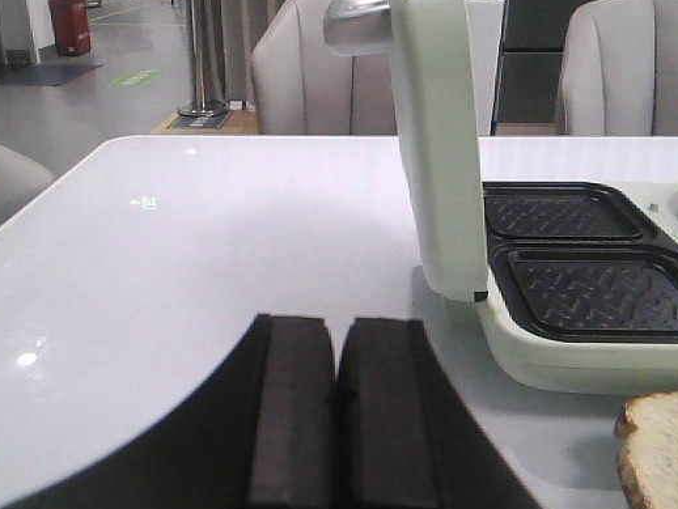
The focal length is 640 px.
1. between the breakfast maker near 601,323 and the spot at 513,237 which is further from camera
the spot at 513,237
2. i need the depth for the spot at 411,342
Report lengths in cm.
around 11 centimetres
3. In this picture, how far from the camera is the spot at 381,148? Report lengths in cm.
around 86 centimetres
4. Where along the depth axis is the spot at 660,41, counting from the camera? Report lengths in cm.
around 129 centimetres
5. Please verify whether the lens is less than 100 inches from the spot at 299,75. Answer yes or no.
yes
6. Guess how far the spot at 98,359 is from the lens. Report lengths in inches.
around 17 inches
